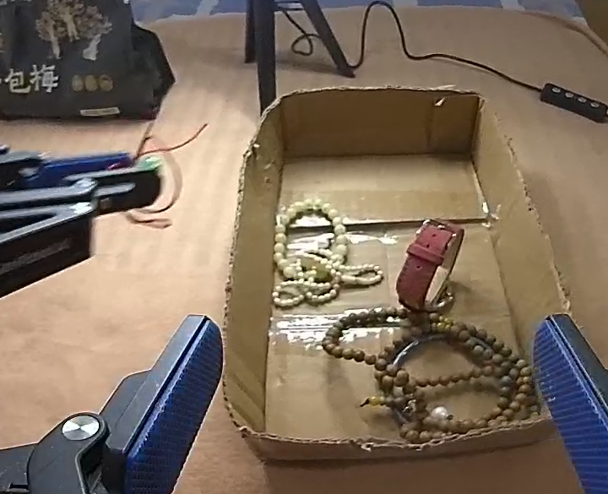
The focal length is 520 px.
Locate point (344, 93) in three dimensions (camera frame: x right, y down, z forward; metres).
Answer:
(0.029, -0.116, 0.382)

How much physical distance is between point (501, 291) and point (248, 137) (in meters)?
0.261

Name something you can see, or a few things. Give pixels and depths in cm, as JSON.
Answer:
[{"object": "cardboard box", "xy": [254, 165], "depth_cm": 35.3}]

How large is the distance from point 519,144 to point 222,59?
0.336 metres

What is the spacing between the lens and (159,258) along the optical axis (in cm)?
37.8

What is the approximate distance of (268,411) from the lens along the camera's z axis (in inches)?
11.44

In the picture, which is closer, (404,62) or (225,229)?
(225,229)

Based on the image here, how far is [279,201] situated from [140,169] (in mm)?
171

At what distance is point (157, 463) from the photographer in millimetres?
82

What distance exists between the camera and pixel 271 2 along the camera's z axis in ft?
1.372

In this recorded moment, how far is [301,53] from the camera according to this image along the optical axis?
1.791 ft

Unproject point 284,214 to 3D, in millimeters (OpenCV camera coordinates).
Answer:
(-14, -24, 375)

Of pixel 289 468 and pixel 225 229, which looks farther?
pixel 225 229

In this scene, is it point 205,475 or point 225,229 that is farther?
point 225,229

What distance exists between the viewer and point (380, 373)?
0.954ft

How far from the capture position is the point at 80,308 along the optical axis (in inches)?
13.95

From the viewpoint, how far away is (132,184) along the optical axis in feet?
0.736

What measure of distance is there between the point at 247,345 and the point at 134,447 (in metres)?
0.211
